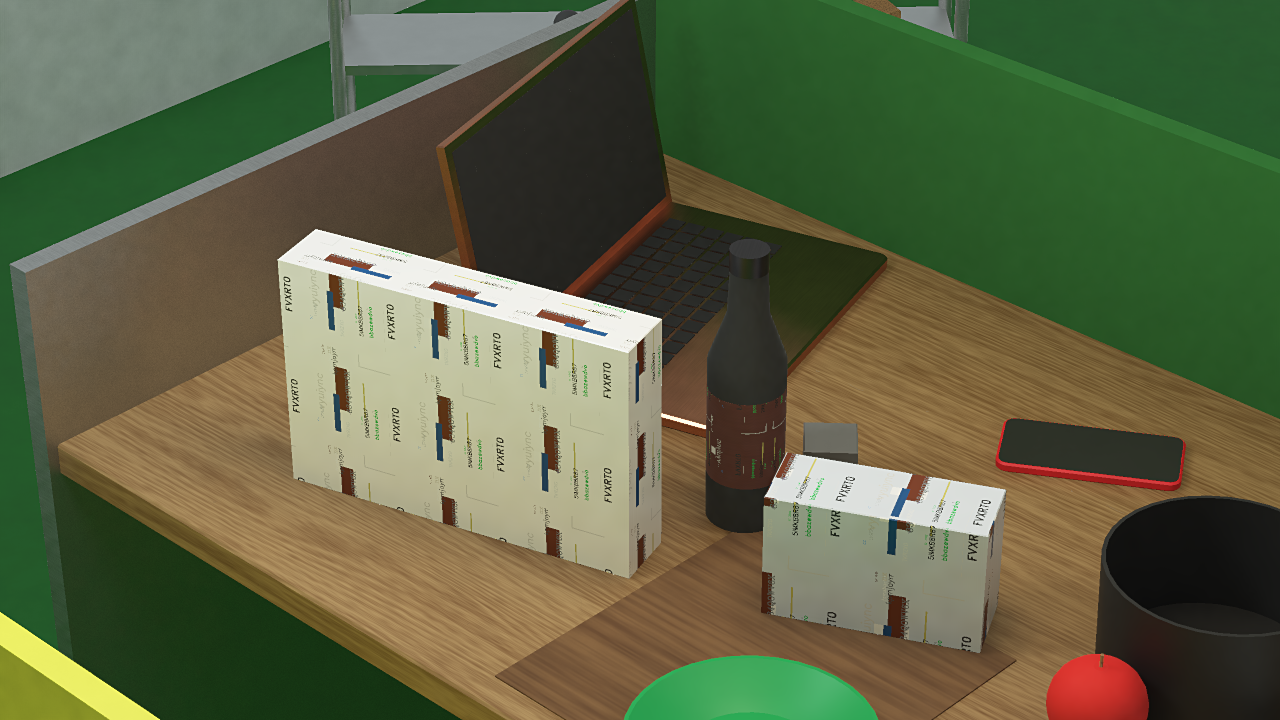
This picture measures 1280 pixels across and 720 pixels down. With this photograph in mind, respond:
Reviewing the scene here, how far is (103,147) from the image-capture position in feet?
15.838

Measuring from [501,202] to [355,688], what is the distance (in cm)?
56.2

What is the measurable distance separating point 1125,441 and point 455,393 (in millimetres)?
545

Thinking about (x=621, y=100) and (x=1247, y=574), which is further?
(x=621, y=100)

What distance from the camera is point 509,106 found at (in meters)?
2.457

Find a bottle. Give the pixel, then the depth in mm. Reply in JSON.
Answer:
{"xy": [745, 396], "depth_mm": 2214}

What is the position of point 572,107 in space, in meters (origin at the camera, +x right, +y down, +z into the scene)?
(-0.057, -0.215, 2.544)

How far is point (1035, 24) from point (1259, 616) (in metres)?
3.147

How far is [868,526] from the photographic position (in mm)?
2121

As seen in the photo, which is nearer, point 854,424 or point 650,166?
point 854,424

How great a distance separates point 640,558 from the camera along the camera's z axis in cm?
223.8

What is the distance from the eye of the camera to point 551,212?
2526 millimetres

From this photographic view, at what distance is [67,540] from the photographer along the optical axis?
2.433 m

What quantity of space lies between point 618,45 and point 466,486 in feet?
1.696

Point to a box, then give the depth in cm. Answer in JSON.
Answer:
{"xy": [882, 551], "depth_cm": 212.8}

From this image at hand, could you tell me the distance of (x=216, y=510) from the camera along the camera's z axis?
230.7 centimetres

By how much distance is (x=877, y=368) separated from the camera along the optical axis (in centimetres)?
248.4

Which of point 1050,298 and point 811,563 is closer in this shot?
point 811,563

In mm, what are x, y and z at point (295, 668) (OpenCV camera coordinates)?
(-311, 279, 2705)
